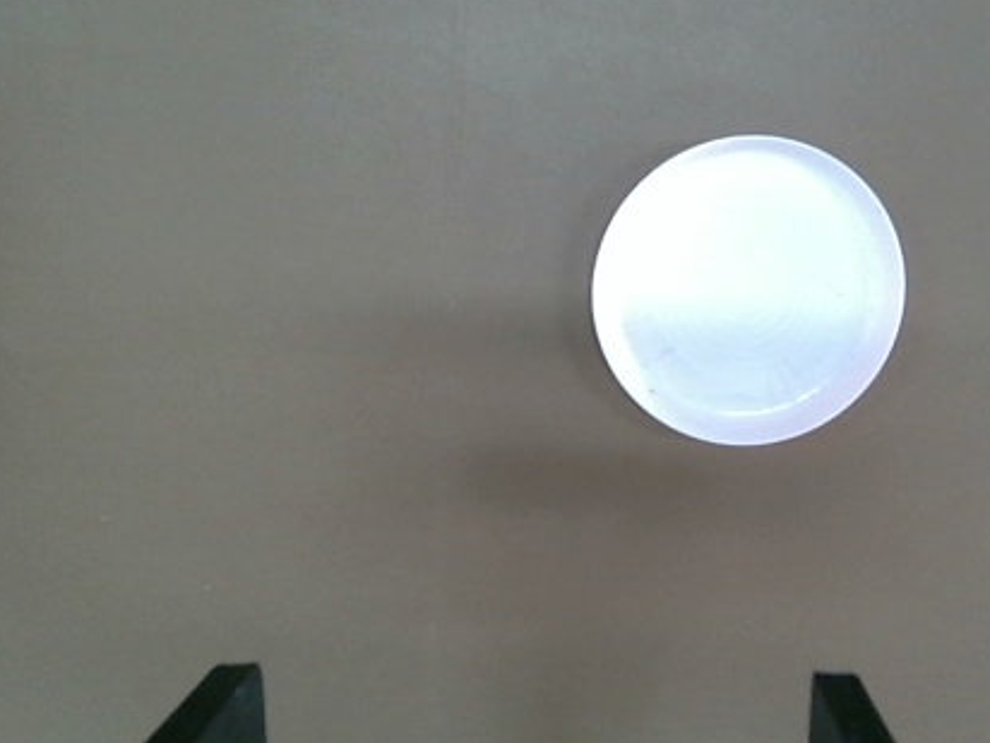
Does the white plate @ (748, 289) appear on the left or right relative to the tool tip?

Right

Looking at the wrist camera feed, what's the up/down separation between the white plate and the gripper's pointing line (cm)? Roughly is fine.

Up 5 centimeters

From this vantage point, how far off is the white plate (cm)? Roughly is fine.

56 centimeters

